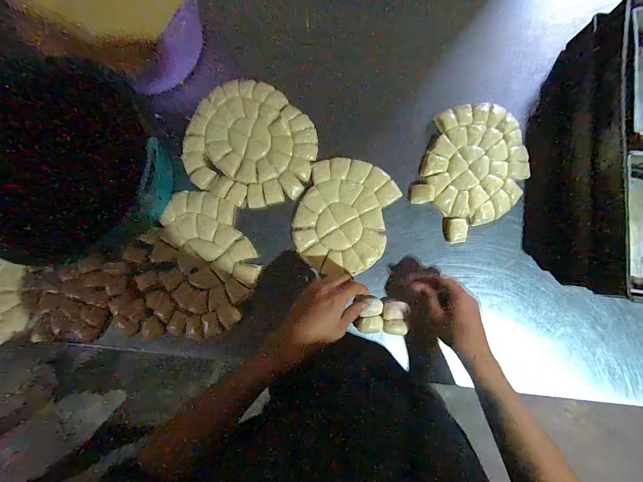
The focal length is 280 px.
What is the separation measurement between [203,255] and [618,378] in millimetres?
776

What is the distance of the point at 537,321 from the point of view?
50.7 cm

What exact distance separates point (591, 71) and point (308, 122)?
47.1cm

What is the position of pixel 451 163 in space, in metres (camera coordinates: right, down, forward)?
(0.233, -0.140, 0.498)

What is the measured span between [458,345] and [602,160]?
375 mm

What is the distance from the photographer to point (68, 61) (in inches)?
13.31

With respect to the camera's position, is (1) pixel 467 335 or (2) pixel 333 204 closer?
(1) pixel 467 335

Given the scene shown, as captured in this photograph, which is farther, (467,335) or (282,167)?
(282,167)

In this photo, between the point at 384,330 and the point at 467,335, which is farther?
the point at 384,330

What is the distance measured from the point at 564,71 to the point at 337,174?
439 millimetres

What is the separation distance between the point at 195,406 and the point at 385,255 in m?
0.40

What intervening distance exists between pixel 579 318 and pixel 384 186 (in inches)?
16.51

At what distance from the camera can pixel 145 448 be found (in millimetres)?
381

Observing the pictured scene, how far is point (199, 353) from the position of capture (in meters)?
0.49

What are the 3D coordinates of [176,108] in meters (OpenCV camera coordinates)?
(-0.272, -0.250, 0.523)

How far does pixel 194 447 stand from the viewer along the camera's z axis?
403mm

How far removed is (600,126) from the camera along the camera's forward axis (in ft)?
1.45

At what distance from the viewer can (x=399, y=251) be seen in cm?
50.3

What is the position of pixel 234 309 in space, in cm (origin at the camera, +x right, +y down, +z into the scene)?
(-15.8, 12.4, 50.7)

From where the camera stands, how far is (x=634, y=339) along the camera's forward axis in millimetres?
487

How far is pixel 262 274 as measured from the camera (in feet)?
1.70
